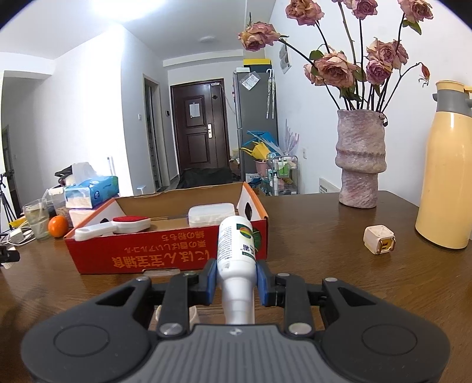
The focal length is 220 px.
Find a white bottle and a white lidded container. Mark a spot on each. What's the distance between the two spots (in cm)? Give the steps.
White bottle: at (236, 256), depth ≈ 13.0 cm
White lidded container: at (211, 213), depth ≈ 29.7 cm
Gap across the image ≈ 4.3 cm
Depth gap = 29.7 − 13.0 = 16.7 cm
Straight-line distance = √(gap across the image² + depth gap²) = √(4.3² + 16.7²) = 17.2 cm
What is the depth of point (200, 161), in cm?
461.2
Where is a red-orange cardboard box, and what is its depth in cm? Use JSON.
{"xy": [165, 256], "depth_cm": 29.5}
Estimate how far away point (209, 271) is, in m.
0.114
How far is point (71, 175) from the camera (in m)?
0.477
